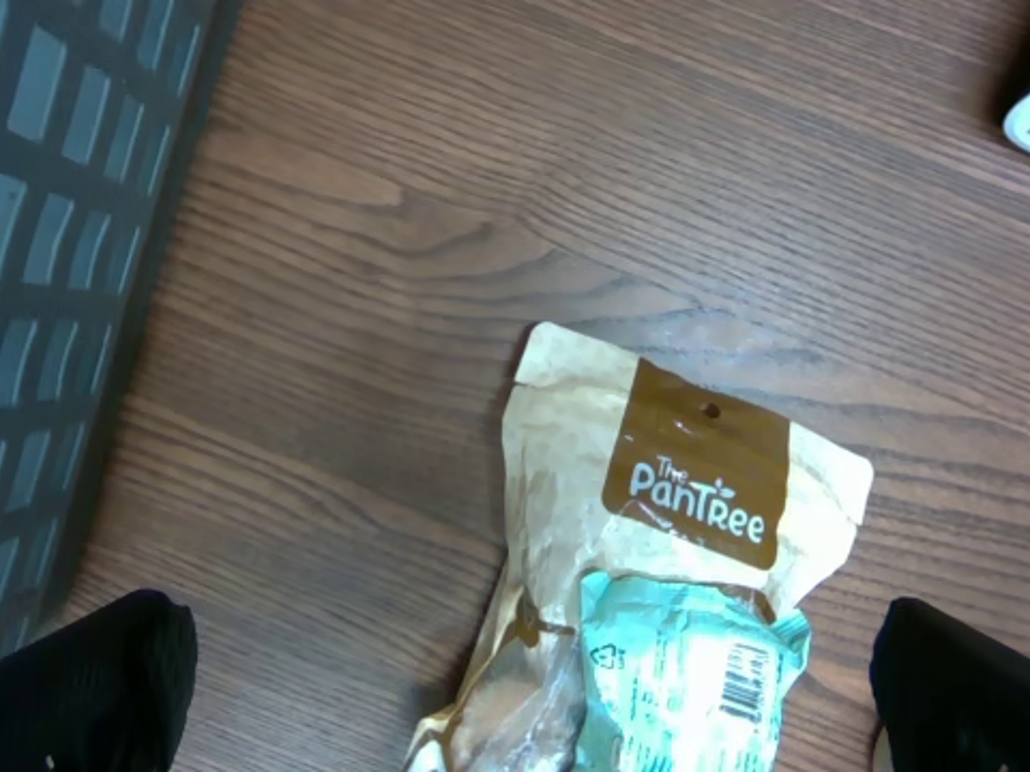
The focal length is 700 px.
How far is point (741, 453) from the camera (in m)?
0.27
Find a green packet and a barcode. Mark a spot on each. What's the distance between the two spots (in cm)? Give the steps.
Green packet: at (692, 667), depth ≈ 23.4 cm
Barcode: at (747, 661), depth ≈ 23.6 cm
Gap in the image plane ≈ 2.0 cm
Depth gap = 23.6 − 23.4 = 0.2 cm
Total distance = √(gap in the image plane² + depth gap²) = √(2.0² + 0.2²) = 2.0 cm
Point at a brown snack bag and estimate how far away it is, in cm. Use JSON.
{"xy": [677, 490], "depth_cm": 25.6}
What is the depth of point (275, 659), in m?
0.29
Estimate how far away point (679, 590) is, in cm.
24.5
